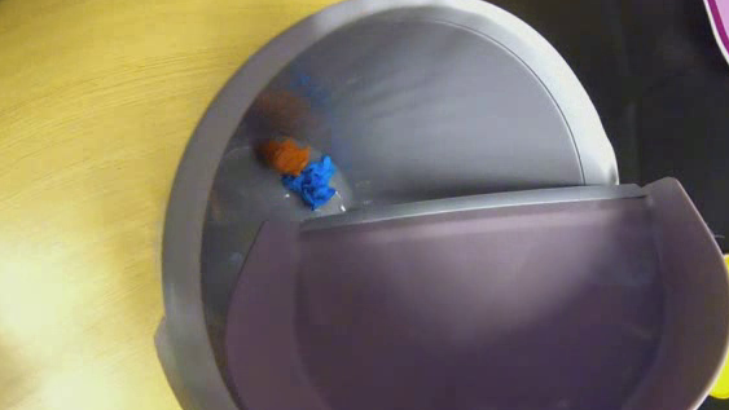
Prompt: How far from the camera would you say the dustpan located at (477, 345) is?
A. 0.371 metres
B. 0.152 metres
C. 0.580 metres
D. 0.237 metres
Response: B

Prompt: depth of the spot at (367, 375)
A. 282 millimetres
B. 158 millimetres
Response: B

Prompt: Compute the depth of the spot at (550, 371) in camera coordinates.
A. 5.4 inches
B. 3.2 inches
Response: A

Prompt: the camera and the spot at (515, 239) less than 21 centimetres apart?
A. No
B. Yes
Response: B

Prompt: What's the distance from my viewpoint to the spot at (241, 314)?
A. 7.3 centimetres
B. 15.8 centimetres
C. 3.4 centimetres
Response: B

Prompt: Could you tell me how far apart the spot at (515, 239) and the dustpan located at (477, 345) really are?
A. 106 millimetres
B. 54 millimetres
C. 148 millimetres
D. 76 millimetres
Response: B

